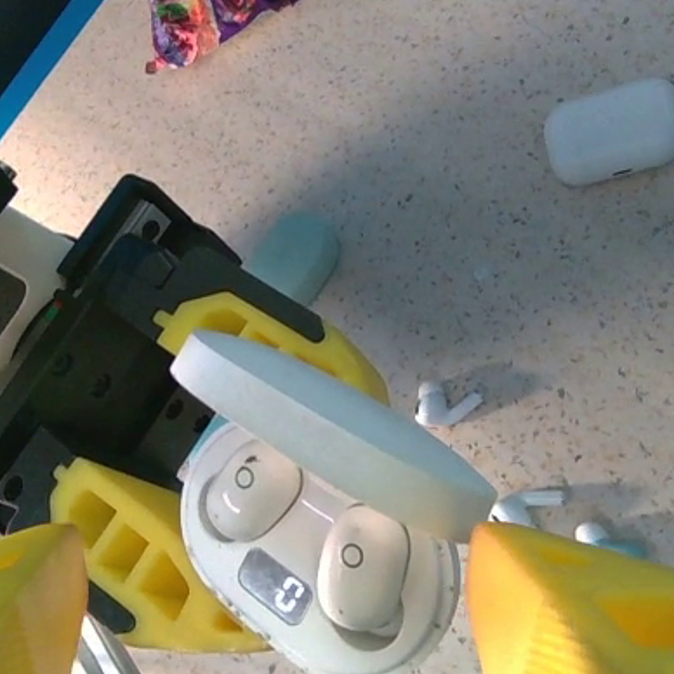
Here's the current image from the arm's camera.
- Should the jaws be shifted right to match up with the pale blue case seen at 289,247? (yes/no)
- Yes.
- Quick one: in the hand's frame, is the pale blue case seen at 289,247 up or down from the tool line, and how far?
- 67 millimetres down.
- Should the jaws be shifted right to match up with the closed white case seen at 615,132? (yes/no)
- Yes.
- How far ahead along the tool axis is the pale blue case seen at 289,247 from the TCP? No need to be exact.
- 288 millimetres forward.
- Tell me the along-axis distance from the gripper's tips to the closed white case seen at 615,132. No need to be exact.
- About 251 millimetres.
